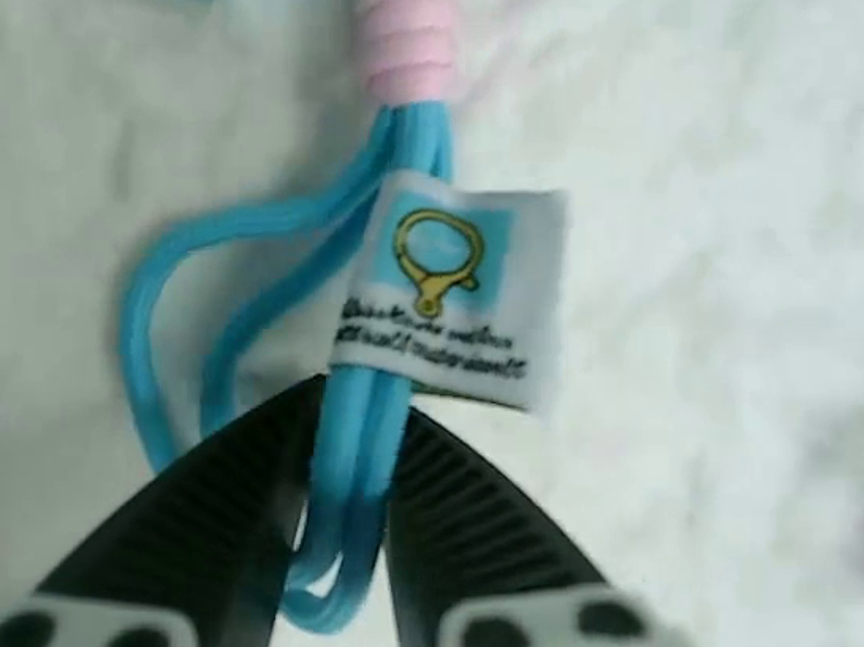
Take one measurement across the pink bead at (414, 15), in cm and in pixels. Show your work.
Physical size: about 1.7 cm
Endpoints: (358, 15), (458, 15)
Apparent size = 458 - 358 = 100 px
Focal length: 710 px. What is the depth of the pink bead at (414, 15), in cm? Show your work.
Depth = focal length * physical size / apparent size = 710 * 1.7 / 100 = 12.1 cm
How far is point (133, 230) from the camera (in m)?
0.13
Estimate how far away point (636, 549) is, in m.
0.14
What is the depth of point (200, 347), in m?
0.14
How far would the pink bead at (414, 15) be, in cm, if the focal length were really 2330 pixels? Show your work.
Depth = focal length * physical size / apparent size = 2330 * 1.7 / 100 = 39.6 cm
